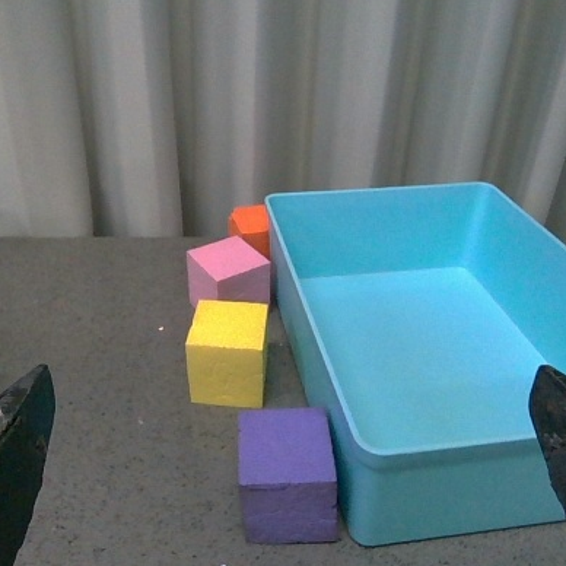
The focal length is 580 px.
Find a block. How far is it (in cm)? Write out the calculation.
Position in the image: (285, 447)
Endpoints: (285, 408), (289, 541)
Apparent size = √((289 - 285)² + (541 - 408)²) = 133 px
Physical size ≈ 8.1 cm
Depth = focal length × physical size / apparent size = 580 × 8.1 / 133 = 35.3 cm
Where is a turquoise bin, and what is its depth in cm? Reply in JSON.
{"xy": [428, 298], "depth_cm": 59.3}
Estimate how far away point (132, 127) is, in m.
0.660
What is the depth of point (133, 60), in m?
0.618
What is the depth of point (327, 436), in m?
0.366
